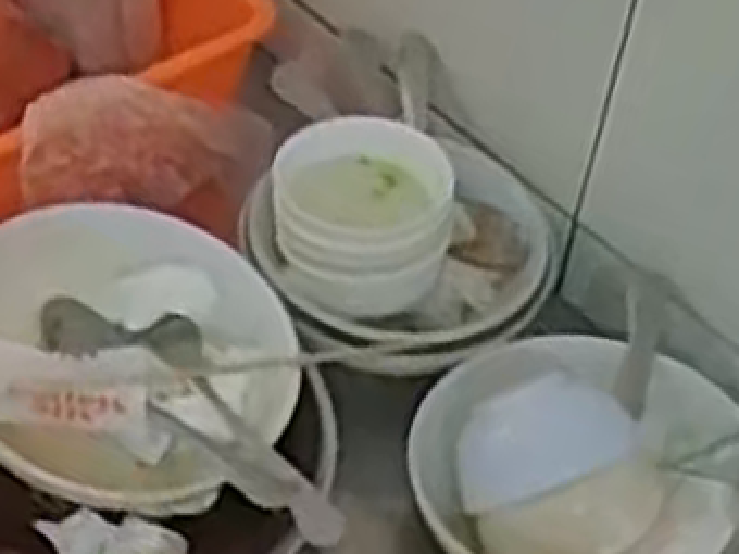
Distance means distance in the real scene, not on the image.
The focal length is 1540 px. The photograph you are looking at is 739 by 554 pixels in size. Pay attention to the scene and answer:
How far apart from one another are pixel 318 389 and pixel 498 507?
10.6 centimetres

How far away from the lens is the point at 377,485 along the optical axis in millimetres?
801

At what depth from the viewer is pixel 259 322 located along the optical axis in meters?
0.787

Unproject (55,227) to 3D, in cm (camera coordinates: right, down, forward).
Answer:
(-15.7, -2.5, 76.9)

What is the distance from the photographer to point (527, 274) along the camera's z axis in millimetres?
810

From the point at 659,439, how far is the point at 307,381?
178 mm

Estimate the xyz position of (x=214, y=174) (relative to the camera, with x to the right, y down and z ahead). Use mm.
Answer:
(-87, -57, 865)

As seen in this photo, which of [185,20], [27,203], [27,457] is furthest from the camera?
[185,20]

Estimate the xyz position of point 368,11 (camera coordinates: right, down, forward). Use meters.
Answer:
(-0.001, -0.168, 0.971)

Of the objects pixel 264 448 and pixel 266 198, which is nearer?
pixel 264 448

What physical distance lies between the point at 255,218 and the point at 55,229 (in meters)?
0.105

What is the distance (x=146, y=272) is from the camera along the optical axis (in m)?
0.771

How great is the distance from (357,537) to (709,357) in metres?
0.206

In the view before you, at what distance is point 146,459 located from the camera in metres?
0.725

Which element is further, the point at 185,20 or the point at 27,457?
the point at 185,20

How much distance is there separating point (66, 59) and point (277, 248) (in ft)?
0.683

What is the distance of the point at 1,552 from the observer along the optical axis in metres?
0.691

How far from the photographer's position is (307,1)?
0.993m

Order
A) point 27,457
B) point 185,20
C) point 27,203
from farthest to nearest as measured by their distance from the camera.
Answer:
point 185,20 → point 27,203 → point 27,457

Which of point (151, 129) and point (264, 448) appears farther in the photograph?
point (151, 129)

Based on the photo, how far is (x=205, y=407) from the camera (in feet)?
2.418

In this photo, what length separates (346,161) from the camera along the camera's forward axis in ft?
2.696

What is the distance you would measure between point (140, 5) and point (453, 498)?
0.369 metres
